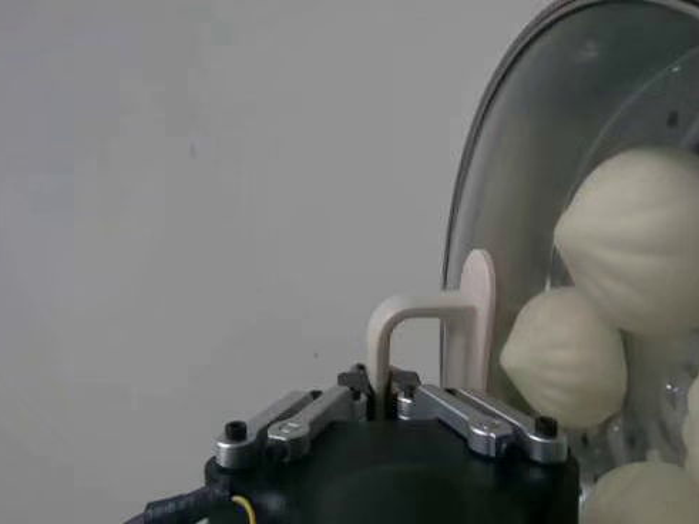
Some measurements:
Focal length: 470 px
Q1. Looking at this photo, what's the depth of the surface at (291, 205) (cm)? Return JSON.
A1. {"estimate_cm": 52.2}

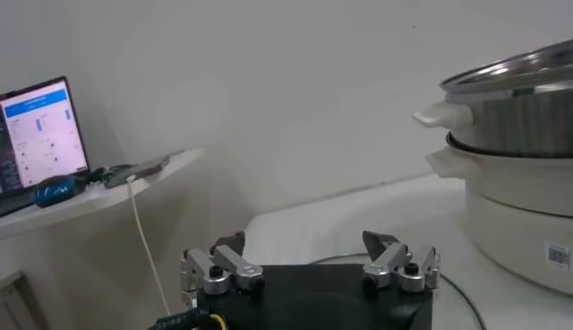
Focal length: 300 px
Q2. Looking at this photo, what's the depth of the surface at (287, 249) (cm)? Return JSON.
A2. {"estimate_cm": 53.0}

